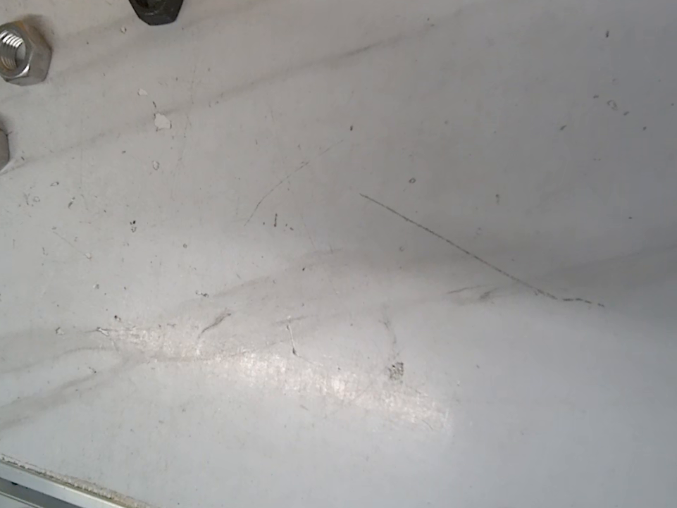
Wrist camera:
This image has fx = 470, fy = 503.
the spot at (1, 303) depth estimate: 22.8 centimetres
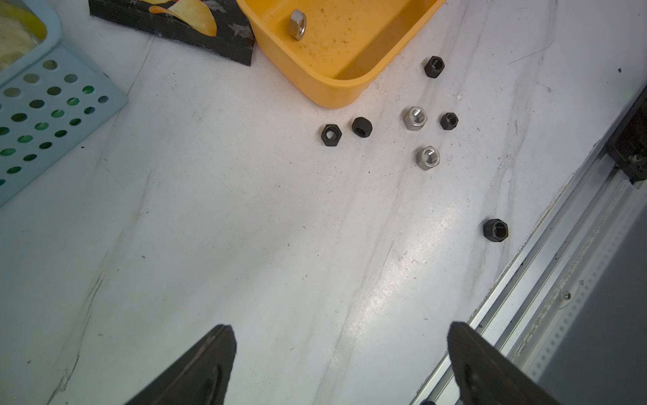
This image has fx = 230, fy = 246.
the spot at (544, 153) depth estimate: 31.4 centimetres
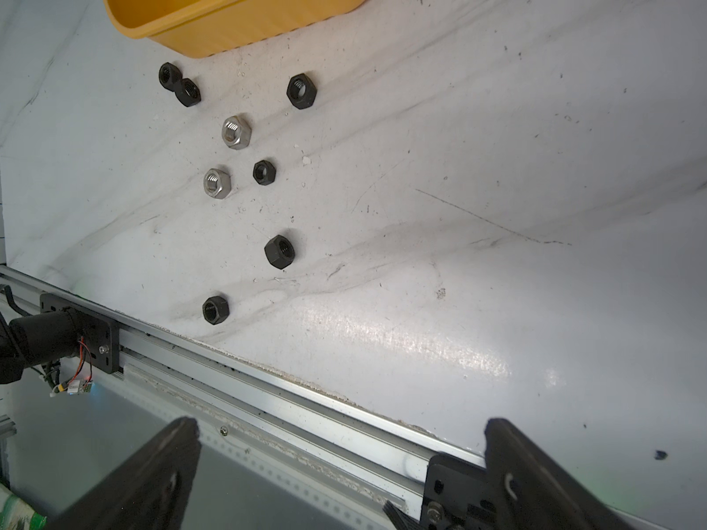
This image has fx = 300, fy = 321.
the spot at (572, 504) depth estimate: 6.3 centimetres
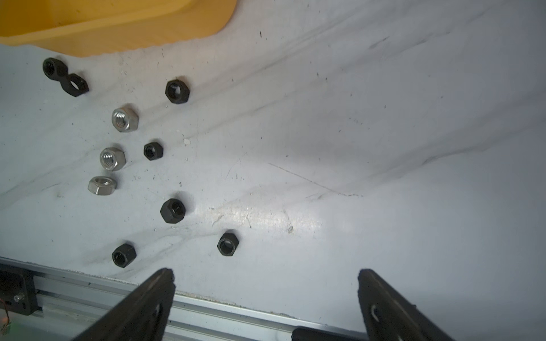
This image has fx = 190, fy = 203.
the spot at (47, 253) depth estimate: 28.4 centimetres
